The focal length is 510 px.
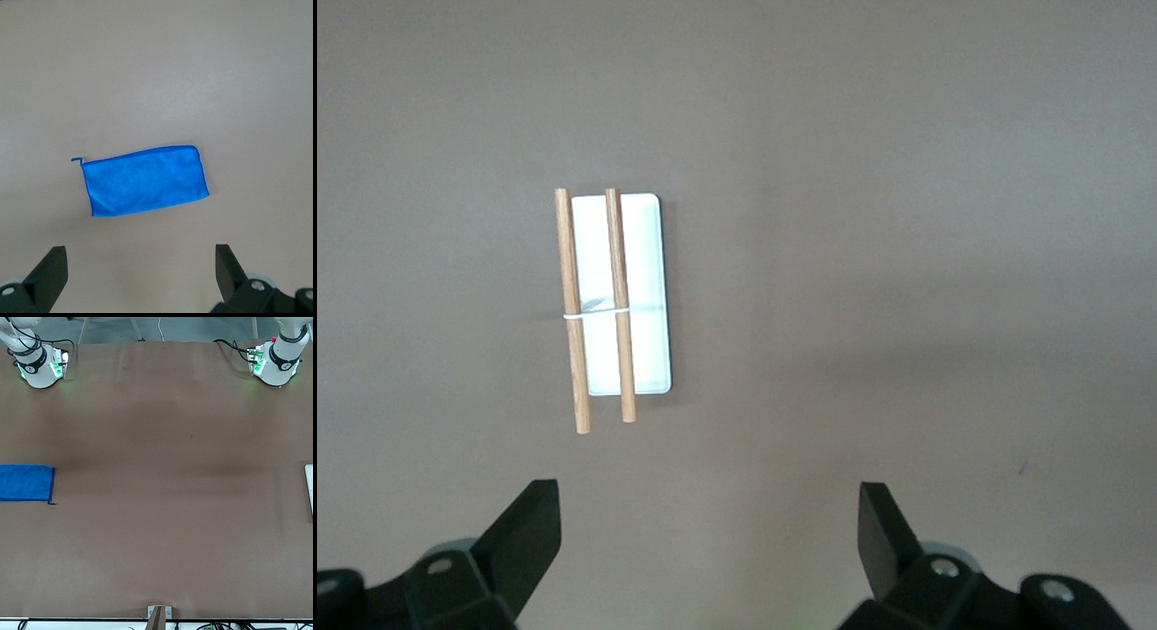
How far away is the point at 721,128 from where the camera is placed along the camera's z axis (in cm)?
58.8

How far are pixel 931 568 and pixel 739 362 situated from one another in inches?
20.76

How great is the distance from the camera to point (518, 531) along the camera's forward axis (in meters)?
0.123

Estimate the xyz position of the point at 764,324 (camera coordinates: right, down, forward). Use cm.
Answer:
(2.9, 0.3, 62.3)

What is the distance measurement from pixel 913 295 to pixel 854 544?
334mm

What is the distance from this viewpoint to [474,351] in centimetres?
62.8

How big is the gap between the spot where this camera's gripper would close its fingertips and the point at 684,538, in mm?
554

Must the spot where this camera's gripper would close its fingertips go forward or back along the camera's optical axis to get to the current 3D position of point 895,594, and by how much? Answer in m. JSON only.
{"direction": "back", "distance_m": 0.067}

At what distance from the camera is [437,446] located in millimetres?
647

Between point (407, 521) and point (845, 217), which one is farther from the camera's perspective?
point (407, 521)

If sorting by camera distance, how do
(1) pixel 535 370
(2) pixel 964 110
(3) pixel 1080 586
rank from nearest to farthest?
(3) pixel 1080 586, (2) pixel 964 110, (1) pixel 535 370

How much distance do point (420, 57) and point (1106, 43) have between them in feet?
2.558

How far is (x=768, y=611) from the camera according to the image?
0.683 meters

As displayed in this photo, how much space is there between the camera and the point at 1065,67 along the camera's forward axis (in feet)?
1.893

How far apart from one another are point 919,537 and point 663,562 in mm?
338

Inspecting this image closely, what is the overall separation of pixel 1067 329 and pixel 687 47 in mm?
568

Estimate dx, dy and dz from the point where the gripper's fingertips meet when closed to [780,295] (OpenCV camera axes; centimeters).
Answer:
(5.9, -9.2, 45.3)

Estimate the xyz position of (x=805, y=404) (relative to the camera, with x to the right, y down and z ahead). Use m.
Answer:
(0.081, 0.106, 0.639)

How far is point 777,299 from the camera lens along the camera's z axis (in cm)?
61.8

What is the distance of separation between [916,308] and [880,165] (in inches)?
6.95

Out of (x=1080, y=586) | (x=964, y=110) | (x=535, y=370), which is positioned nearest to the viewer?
(x=1080, y=586)

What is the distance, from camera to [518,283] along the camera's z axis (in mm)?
615

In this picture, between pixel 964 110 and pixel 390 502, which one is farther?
pixel 390 502

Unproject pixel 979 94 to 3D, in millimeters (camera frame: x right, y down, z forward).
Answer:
(274, -260, 582)

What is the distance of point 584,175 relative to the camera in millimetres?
596

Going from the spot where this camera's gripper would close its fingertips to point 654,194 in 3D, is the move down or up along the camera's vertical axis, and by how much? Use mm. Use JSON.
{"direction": "up", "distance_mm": 210}

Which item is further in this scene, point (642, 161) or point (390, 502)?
point (390, 502)
